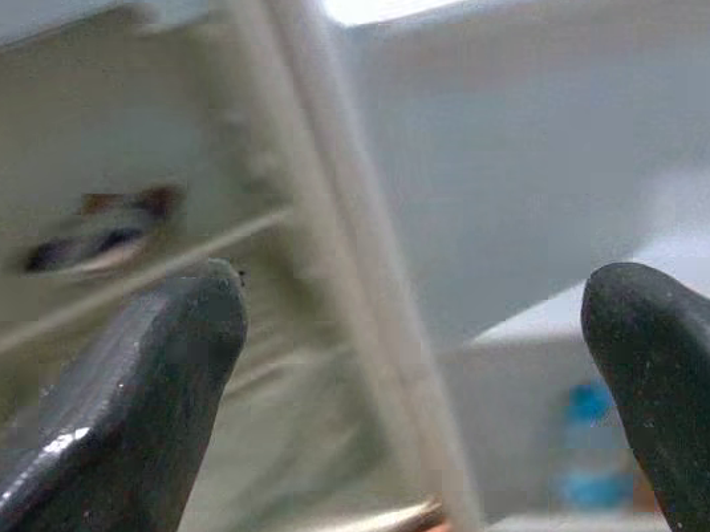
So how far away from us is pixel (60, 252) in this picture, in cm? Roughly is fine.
around 52 cm

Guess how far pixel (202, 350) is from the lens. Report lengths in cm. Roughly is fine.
around 8 cm

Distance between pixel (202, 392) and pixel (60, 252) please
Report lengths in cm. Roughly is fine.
around 51 cm

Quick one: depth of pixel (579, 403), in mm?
around 453 mm

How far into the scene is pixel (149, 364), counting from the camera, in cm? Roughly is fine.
around 7 cm

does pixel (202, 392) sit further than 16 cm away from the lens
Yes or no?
no

